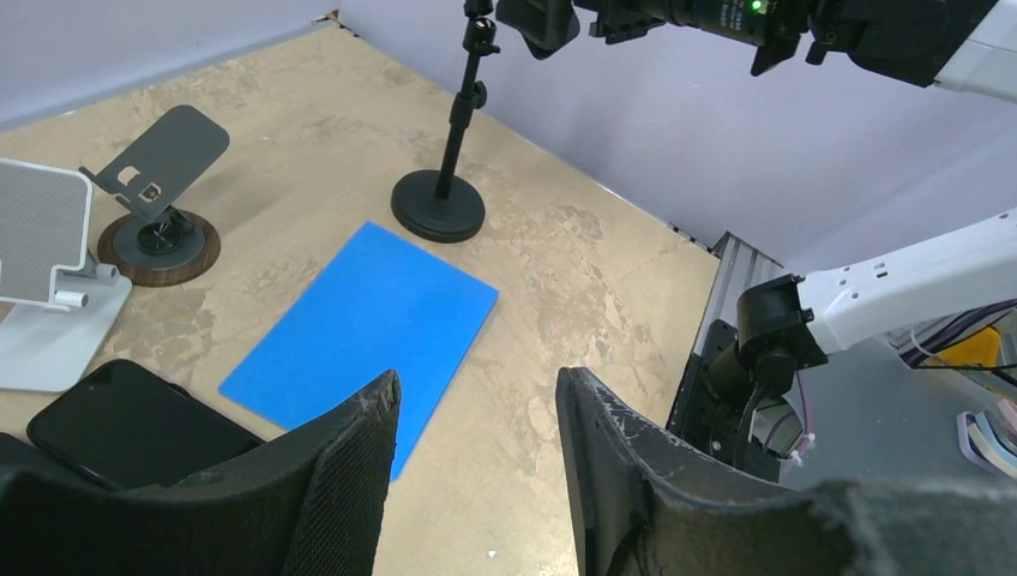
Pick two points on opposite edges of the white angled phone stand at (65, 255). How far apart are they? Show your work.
Actual size ≈ 15.6 cm
Opposite edges: (65, 171), (65, 389)
Apparent size = 389 − 171 = 218 px
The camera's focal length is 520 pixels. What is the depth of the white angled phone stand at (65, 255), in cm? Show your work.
Depth = focal length × actual size / apparent size = 520 × 15.6 / 218 = 37.2 cm
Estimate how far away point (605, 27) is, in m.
0.357
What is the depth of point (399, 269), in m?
0.535
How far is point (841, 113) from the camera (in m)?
0.624
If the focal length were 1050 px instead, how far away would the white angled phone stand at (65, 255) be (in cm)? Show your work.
Depth = focal length × actual size / apparent size = 1050 × 15.6 / 218 = 75.1 cm
